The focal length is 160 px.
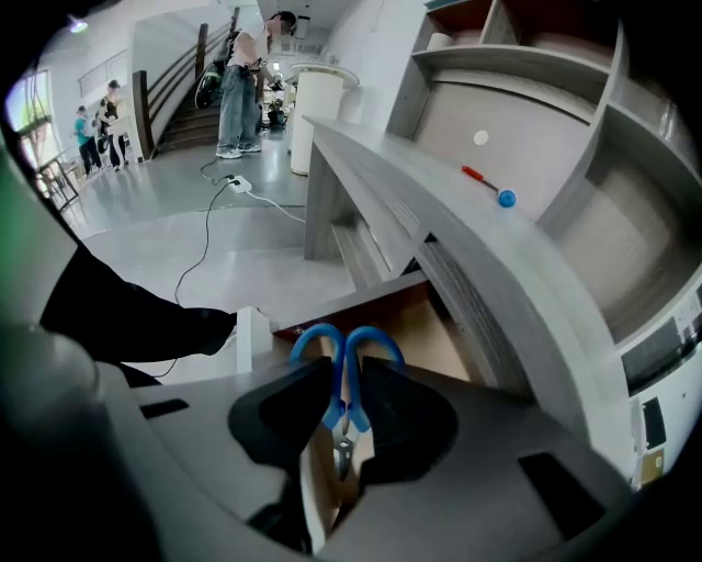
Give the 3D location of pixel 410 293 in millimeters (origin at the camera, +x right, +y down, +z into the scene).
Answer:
(54, 14, 137)

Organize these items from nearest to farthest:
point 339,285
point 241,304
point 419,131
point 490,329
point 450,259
point 490,329
point 450,259
point 419,131
point 241,304
point 339,285

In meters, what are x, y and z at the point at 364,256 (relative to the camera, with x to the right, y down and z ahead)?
(0.074, -0.095, 0.718)

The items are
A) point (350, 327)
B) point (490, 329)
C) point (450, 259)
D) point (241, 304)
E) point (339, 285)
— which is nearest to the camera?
point (490, 329)

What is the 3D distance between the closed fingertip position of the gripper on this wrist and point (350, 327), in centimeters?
5.5

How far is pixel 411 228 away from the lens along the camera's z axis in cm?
11.9

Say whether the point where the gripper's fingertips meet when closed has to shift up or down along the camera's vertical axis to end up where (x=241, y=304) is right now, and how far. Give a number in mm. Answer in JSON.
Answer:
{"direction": "down", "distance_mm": 73}

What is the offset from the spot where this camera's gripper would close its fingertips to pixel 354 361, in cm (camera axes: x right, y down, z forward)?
(1.2, 0.5, 0.1)

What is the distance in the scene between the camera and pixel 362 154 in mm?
89

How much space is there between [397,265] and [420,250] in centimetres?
3.2

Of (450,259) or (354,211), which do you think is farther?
(354,211)

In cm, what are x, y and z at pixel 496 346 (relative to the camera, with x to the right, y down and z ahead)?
(7.6, 3.5, 6.4)

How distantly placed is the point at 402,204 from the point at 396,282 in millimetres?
65

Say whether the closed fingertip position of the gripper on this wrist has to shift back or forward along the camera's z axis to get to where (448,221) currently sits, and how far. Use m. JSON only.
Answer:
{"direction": "back", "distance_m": 0.061}

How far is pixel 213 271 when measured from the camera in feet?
2.473

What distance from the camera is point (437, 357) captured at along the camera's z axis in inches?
5.47

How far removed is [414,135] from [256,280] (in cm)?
100.2

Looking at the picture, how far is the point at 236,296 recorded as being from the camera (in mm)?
713

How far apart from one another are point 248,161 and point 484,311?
70.12 inches

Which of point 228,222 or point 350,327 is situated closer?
point 350,327

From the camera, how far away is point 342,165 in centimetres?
23.9

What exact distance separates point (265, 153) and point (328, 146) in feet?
5.637

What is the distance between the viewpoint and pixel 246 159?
1195 millimetres

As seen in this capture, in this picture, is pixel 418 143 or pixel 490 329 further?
pixel 418 143

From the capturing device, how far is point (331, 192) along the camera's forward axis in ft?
2.210

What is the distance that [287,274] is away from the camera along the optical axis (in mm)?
861

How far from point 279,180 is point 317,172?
564 millimetres
